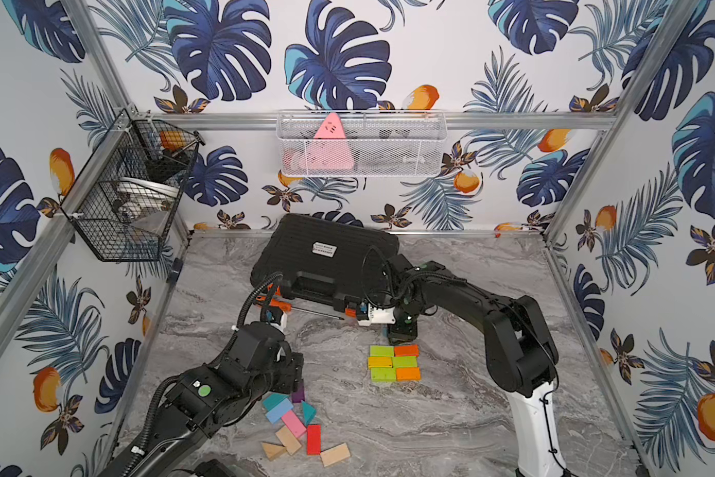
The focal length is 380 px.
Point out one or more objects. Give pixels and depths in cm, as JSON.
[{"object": "black wire basket", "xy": [125, 204], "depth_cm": 84.7}, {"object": "natural wood triangle block", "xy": [272, 450], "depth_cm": 81.1}, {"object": "pink triangle card", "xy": [329, 143], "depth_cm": 94.0}, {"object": "red block", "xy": [314, 430], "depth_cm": 84.8}, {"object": "pink block", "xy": [294, 423], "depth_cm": 85.7}, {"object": "natural wood rectangular block", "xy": [330, 456], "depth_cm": 81.5}]
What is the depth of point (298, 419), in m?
0.865
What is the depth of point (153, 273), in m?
1.102
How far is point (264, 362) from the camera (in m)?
0.565
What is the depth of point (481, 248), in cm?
121.0
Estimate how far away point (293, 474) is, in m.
0.802
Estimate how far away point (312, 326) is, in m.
1.028
